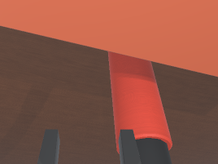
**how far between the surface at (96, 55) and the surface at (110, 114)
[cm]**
59.5 cm or so.

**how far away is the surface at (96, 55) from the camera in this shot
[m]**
I'd estimate 1.328 m.

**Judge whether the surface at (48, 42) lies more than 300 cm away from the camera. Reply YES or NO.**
NO

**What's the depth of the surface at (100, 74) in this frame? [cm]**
144.4 cm from the camera.

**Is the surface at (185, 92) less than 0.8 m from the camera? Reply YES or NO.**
NO

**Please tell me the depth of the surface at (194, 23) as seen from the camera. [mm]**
238 mm.

